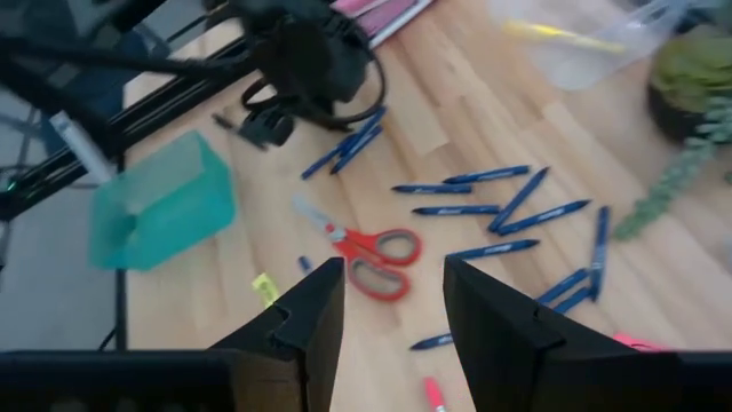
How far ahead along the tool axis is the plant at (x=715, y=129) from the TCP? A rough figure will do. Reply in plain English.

About 19 cm.

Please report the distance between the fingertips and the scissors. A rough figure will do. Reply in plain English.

The fingertips are 27 cm from the scissors.

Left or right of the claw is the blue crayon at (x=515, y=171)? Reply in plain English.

For the blue crayon at (x=515, y=171), it's right.

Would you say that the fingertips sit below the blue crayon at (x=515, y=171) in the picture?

Yes.

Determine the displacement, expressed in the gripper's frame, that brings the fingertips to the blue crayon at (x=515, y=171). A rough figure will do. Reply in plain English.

The gripper should go 15 cm right, 4 cm down and 27 cm forward.

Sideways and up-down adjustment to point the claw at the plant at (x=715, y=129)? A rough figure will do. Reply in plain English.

You'd go 26 cm right and 1 cm up.

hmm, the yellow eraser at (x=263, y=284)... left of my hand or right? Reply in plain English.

I'm going with left.

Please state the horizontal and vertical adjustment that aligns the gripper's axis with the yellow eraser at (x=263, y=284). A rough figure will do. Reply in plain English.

Shift 12 cm left and 17 cm down.

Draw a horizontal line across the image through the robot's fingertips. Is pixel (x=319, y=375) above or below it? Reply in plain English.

In the image, pixel (x=319, y=375) is below the robot's fingertips.

